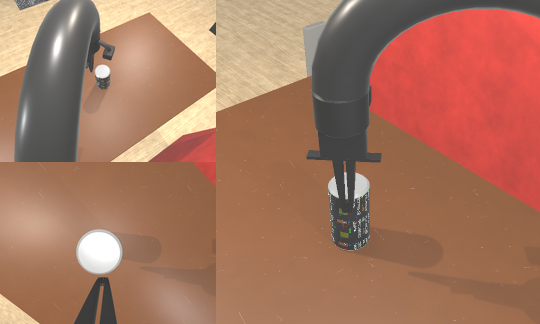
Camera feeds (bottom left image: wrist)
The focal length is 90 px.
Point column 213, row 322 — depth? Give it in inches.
~11 in
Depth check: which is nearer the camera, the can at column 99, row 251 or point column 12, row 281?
the can at column 99, row 251
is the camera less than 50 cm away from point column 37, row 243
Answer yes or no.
yes
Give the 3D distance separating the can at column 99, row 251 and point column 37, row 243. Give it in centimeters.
~21 cm
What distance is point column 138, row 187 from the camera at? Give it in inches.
~9 in
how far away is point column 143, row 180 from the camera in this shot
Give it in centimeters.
~24 cm
